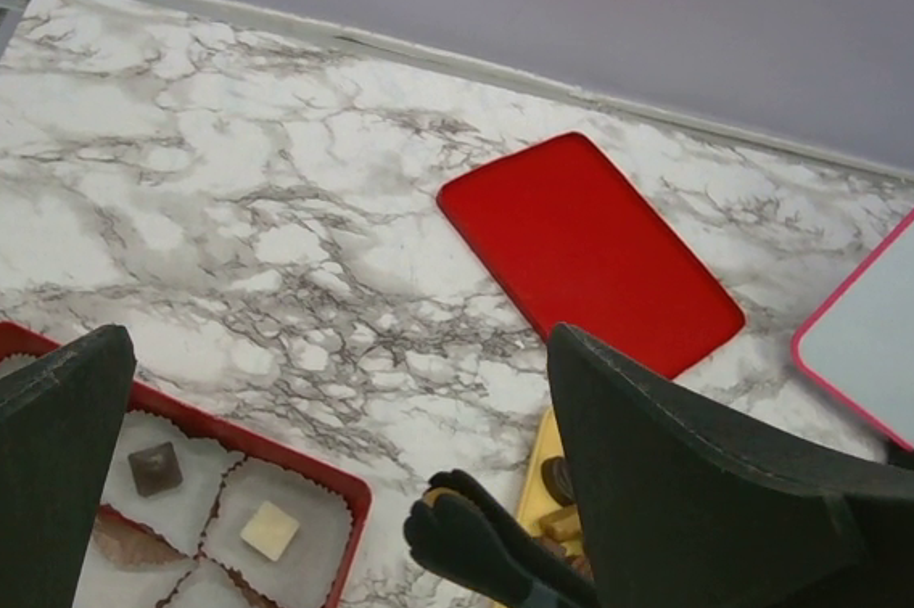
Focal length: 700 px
How far away along the pointing direction is the red box located at x=7, y=340 from the gripper fingertips?
a. 149mm
b. 234mm
Answer:
a
What's the lateral misalignment of the red box located at x=7, y=340 relative to the jaws?
a. left 212mm
b. right 212mm
Answer:
a
